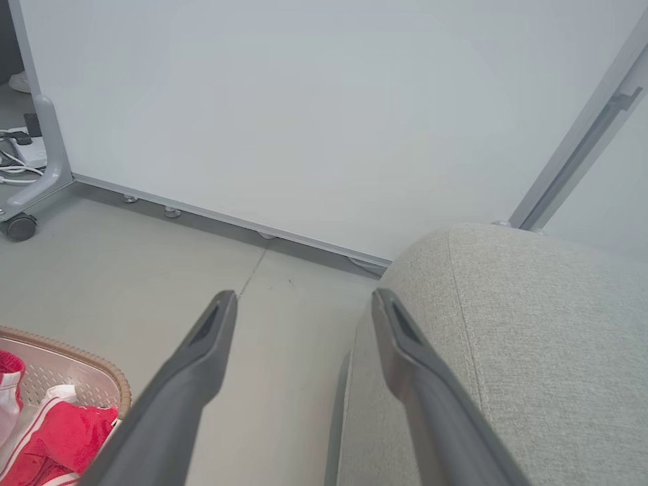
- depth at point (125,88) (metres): 0.62
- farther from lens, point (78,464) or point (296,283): point (296,283)
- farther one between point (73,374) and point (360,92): point (360,92)
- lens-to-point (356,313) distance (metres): 0.72
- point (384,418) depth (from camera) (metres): 0.27
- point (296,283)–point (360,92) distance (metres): 0.40
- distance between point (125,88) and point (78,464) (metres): 0.62
